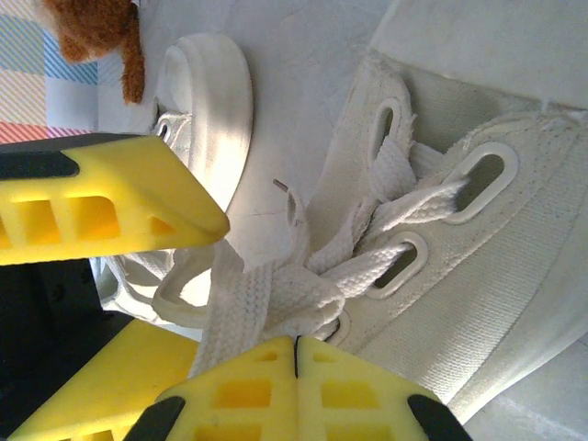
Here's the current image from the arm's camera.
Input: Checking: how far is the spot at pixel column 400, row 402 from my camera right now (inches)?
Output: Around 2.4 inches.
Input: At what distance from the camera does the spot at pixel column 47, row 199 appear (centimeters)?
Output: 8.1 centimeters.
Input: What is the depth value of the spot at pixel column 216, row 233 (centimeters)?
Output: It's roughly 9.1 centimeters from the lens.
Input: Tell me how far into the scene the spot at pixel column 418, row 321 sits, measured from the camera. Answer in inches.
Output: Approximately 4.0 inches.
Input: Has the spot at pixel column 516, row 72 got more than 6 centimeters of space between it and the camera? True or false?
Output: true
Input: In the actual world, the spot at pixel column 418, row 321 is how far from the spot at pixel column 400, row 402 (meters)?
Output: My estimate is 0.045 meters.
